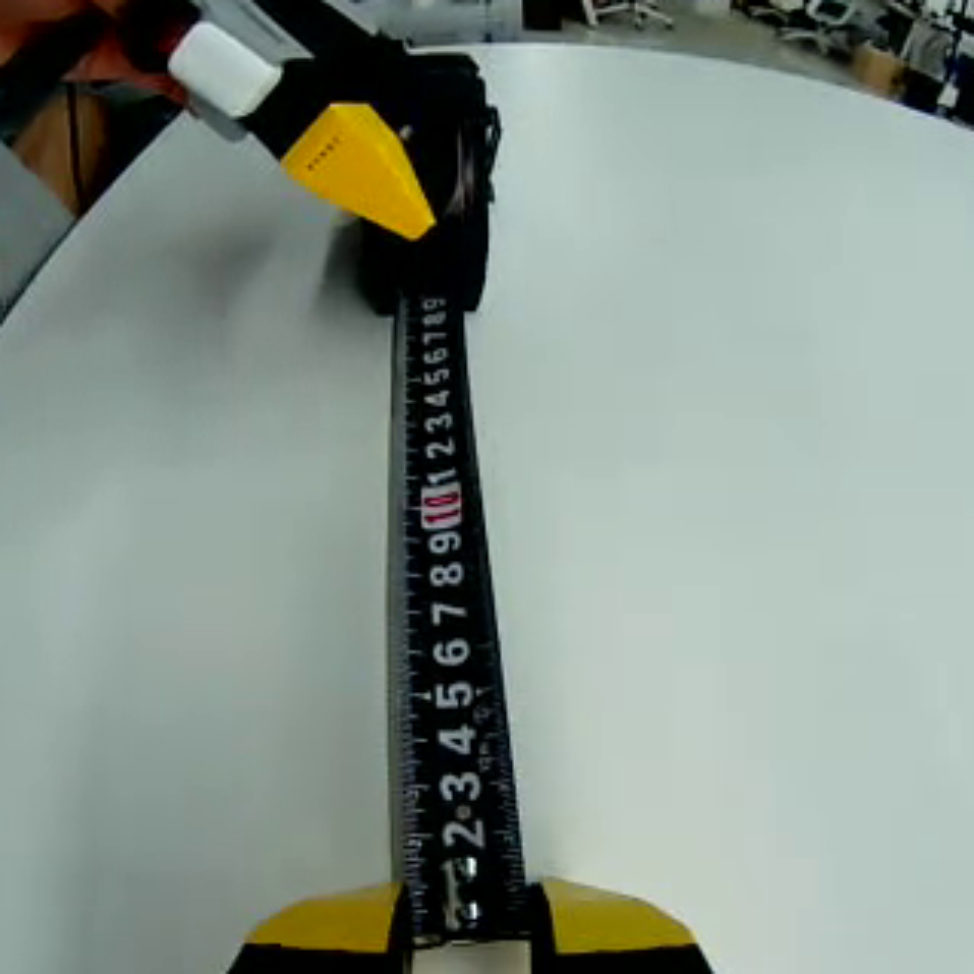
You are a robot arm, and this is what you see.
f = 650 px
The width across the tape measure works out to twenty-two millimetres.
The distance between the lens and the tape measure is one hundred fifteen millimetres.
